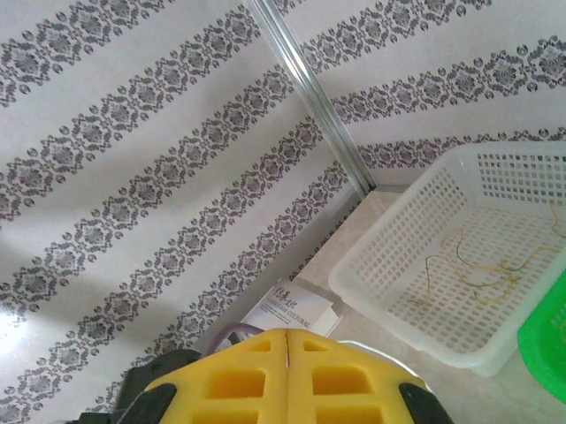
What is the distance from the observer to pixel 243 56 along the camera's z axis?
0.720 meters

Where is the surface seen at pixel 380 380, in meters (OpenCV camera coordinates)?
(0.018, 0.031, 0.065)

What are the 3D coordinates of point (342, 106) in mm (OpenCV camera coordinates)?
(134, -247, 784)

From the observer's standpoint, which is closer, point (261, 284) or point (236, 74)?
point (236, 74)

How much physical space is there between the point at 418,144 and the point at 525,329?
46.2 centimetres

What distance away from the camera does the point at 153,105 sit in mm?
643

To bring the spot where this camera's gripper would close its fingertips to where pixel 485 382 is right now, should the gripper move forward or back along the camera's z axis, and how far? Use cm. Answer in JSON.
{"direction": "forward", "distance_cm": 30.7}

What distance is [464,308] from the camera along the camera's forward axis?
0.475 metres

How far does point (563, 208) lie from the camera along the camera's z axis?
1.627 feet

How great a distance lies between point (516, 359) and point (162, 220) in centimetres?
59.8

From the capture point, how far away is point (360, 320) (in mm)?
575

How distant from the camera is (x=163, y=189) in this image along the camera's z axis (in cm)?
67.0

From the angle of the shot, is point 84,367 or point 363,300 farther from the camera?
point 84,367

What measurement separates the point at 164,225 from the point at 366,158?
50.0cm

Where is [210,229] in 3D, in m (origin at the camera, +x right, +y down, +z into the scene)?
(-0.151, 0.028, 0.730)

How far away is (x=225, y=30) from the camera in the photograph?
694 millimetres

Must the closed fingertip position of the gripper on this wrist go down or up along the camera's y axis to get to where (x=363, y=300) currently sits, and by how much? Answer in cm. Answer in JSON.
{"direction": "down", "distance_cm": 7.8}

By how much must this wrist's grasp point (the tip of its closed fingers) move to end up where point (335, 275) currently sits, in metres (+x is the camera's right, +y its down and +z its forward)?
(0.079, 0.055, 0.437)

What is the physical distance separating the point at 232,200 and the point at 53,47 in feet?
1.323

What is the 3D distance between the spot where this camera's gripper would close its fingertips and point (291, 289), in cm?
59.4

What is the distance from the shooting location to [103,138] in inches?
23.92

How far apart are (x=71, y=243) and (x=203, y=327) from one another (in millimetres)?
312

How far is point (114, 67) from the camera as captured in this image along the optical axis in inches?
23.70

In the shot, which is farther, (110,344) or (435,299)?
(110,344)

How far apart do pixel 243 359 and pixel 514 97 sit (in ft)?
1.960

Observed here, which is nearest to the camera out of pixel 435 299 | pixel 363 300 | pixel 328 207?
pixel 363 300

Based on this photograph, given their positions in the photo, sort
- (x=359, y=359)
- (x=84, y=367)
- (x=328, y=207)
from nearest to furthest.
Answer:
(x=359, y=359) → (x=84, y=367) → (x=328, y=207)
